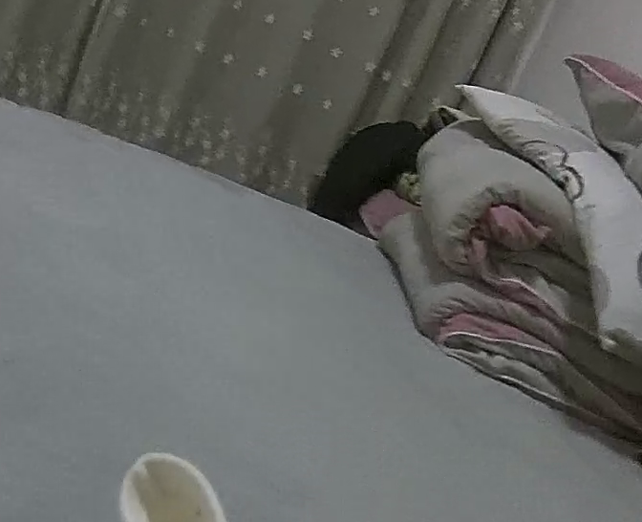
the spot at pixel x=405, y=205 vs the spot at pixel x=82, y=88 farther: the spot at pixel x=82, y=88
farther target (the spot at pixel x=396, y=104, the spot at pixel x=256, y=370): the spot at pixel x=396, y=104
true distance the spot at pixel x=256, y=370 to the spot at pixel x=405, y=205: 1.33 m
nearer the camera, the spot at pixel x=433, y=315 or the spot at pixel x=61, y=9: the spot at pixel x=433, y=315
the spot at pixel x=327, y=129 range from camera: 2.38 m
